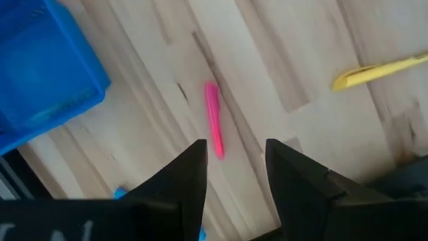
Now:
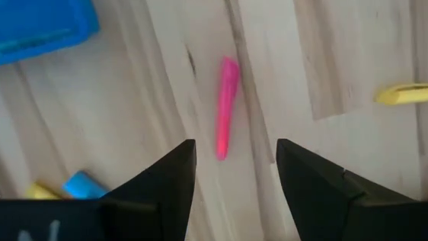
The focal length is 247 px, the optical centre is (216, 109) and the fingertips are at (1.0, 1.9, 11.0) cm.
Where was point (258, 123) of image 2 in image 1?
[243, 124]
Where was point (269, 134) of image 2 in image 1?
[253, 132]
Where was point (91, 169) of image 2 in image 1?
[126, 185]
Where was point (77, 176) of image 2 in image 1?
[117, 191]
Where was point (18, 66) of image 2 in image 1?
[65, 126]
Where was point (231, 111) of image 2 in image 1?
[220, 121]
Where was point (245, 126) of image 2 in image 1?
[234, 129]
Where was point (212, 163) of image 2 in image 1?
[215, 162]
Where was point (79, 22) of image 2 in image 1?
[94, 81]
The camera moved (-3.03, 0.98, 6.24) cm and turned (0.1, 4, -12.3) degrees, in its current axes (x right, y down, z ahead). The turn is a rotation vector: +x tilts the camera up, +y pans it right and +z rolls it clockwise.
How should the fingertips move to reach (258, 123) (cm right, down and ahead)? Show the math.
In image 1: (243, 124)
Lens distortion: small
Corrected for the turn = (243, 124) rotated by (-0.1, -4, 12.3) degrees = (222, 128)
Disparity in x = 222 - 258 = -36 px
Pixels from centre = 222 - 216 = 6 px
Depth = (focal length × move right - pixels from centre × move ahead) / disparity = (247 × (-3.03) - 6 × 6.24) / (-36) = (-748.41 - 37.44) / (-36) = -785.85 / (-36) = 21.8 cm
Right of the camera = (x - centre x) × depth / focal length = (258 - 216) × 21.8 / 247 = 3.7 cm
Down from the camera = (y - centre y) × depth / focal length = (123 - 109) × 21.8 / 247 = 1.2 cm
From the fingertips = (right, down, depth) - fingertips = (3.7, 1.2, 21.8) - (1.0, 1.9, 11.0) = (2.7, -0.7, 10.8) cm
Is that point where the fingertips would close? no
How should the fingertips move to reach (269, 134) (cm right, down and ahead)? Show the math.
In image 1: (253, 132)
Lens distortion: small
Corrected for the turn = (253, 132) rotated by (-0.1, -4, 12.3) degrees = (230, 138)
Disparity in x = 230 - 269 = -39 px
Pixels from centre = 230 - 216 = 14 px
Depth = (focal length × move right - pixels from centre × move ahead) / disparity = (247 × (-3.03) - 14 × 6.24) / (-39) = (-748.41 - 87.36) / (-39) = -835.77 / (-39) = 21.4 cm
Right of the camera = (x - centre x) × depth / focal length = (269 - 216) × 21.4 / 247 = 4.6 cm
Down from the camera = (y - centre y) × depth / focal length = (134 - 109) × 21.4 / 247 = 2.2 cm
From the fingertips = (right, down, depth) - fingertips = (4.6, 2.2, 21.4) - (1.0, 1.9, 11.0) = (3.6, 0.3, 10.4) cm
Is that point where the fingertips would close? no
